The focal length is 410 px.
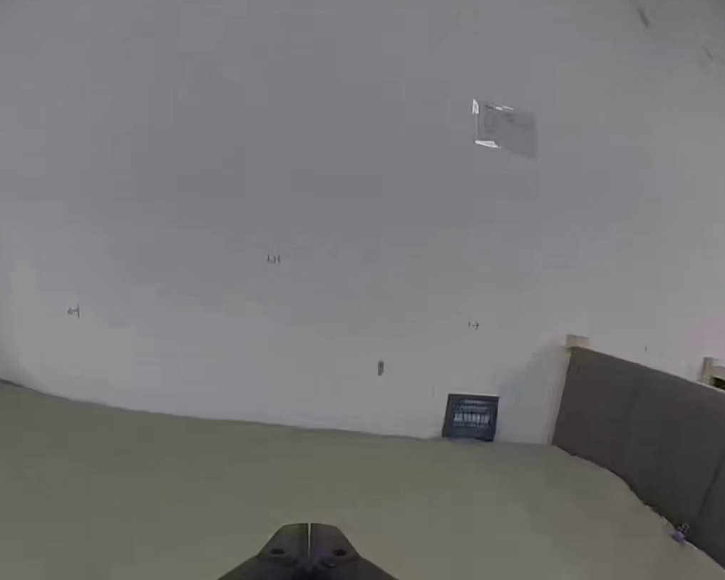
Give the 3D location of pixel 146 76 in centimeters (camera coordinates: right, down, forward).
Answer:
(-67.3, -73.0, 110.1)

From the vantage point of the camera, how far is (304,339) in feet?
3.819

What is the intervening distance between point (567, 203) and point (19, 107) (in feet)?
6.424

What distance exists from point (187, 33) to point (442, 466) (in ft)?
4.961

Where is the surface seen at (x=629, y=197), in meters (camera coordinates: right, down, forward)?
(0.990, -0.372, 1.296)

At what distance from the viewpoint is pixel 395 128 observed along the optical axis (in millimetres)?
1195

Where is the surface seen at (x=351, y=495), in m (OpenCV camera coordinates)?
(-0.015, 0.393, 0.712)

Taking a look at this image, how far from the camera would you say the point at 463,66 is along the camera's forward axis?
1222 mm

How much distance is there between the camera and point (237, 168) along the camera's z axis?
1.140m

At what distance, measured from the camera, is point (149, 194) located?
1109mm

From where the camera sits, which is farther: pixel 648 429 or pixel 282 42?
pixel 282 42

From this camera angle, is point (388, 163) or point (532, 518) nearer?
point (532, 518)

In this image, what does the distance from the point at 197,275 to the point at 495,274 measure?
0.901 m

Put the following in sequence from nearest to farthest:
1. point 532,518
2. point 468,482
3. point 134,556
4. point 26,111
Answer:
point 134,556 → point 532,518 → point 468,482 → point 26,111

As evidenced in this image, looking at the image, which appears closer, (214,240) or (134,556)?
(134,556)

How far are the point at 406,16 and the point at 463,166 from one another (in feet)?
1.860

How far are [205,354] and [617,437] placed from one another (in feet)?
3.822

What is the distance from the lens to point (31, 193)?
3.464 ft

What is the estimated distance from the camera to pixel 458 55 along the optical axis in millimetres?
1219

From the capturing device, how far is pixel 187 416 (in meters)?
1.024

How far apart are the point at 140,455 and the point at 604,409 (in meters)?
1.153

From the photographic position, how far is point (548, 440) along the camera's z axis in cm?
120.8

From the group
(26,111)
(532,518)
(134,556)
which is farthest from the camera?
(26,111)
